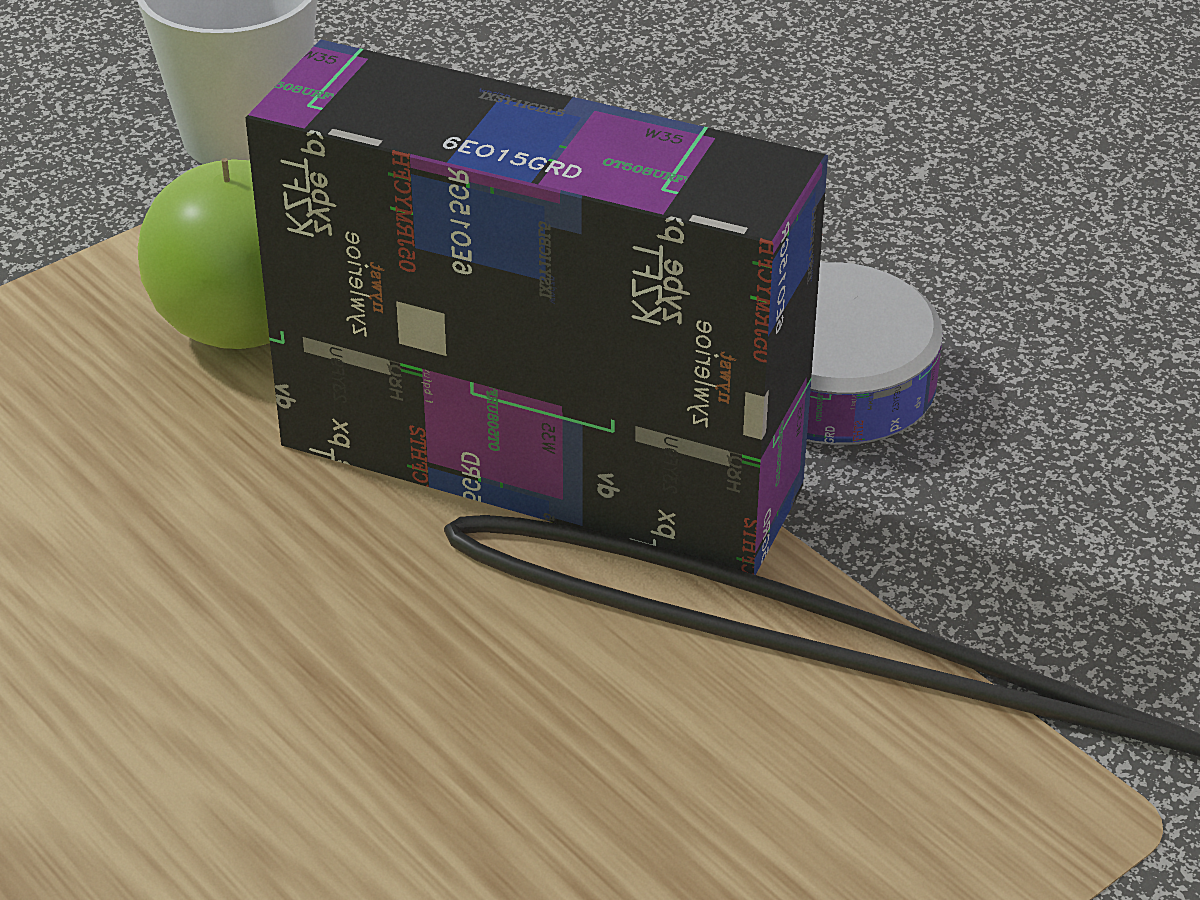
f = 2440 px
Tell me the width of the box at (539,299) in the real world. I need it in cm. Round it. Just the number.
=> 21
